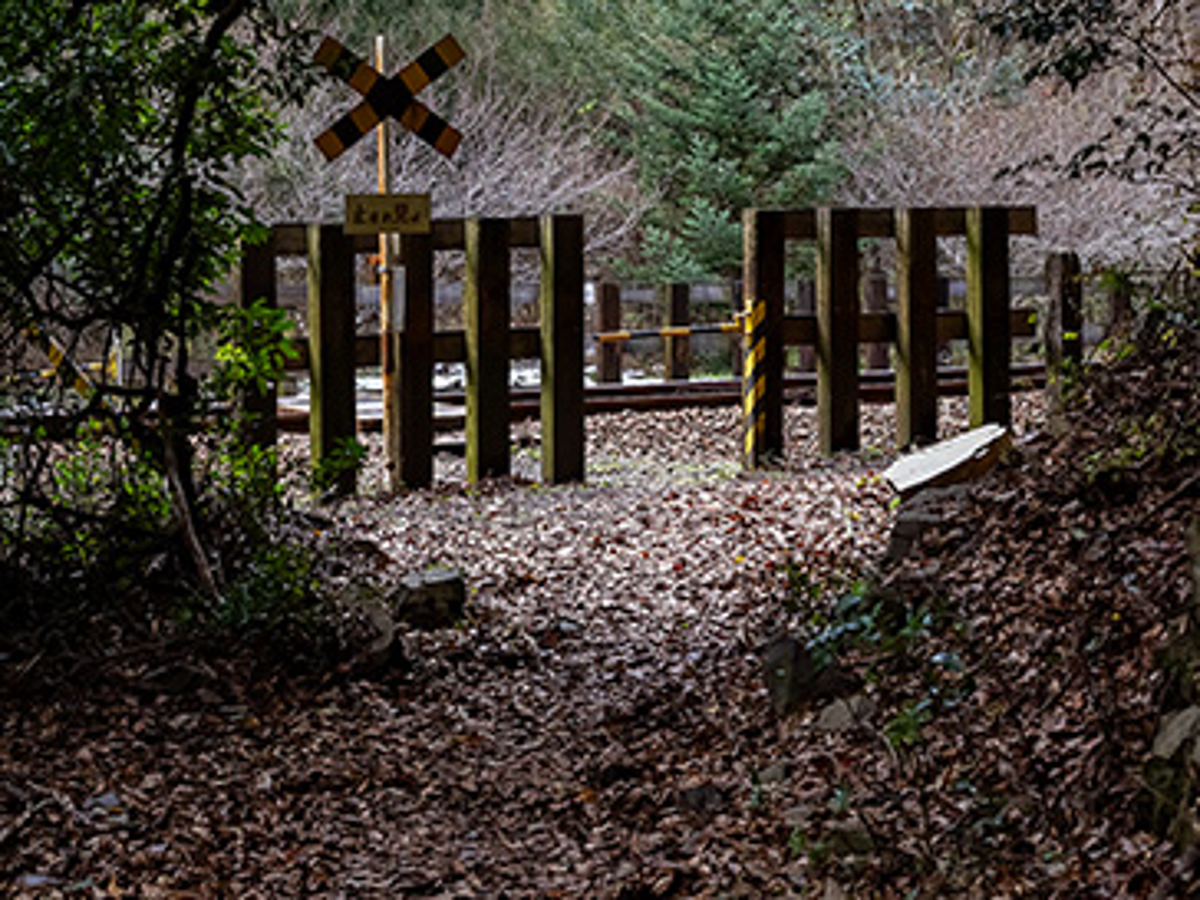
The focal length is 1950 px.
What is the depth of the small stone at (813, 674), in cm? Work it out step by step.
Endpoints: (769, 701), (852, 675)
Real size ≈ 27.7 cm
Size in the image = √((852 - 769)² + (701 - 675)²) = 87 px
Depth = focal length × real size / size in the image = 1950 × 27.7 / 87 = 620.9 cm
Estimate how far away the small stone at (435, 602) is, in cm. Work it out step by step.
Endpoints: (393, 598), (467, 598)
Real size ≈ 29.8 cm
Size in the image = 467 - 393 = 74 px
Depth = focal length × real size / size in the image = 1950 × 29.8 / 74 = 785.3 cm
